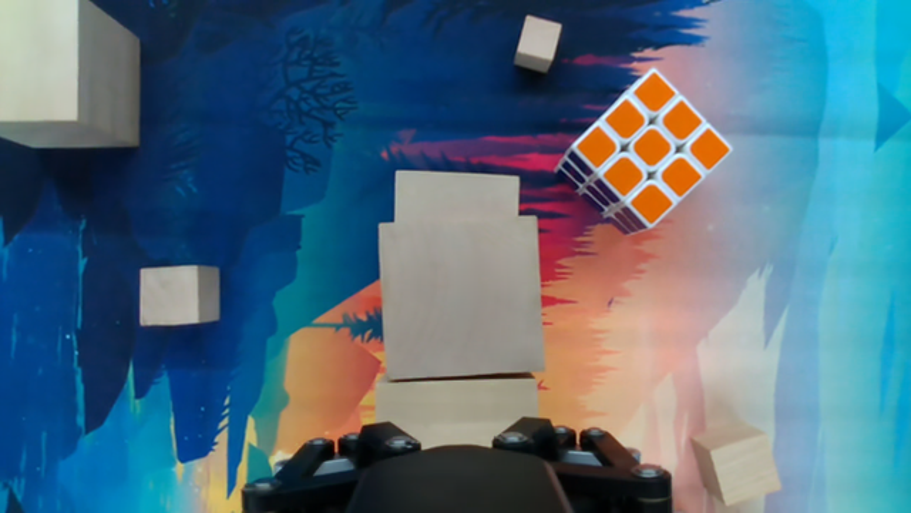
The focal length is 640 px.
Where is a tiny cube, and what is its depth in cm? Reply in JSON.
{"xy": [538, 40], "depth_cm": 34.2}
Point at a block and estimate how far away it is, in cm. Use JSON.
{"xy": [71, 50], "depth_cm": 29.9}
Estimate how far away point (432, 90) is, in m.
0.360
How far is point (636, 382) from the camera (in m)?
0.357
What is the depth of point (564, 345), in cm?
35.7
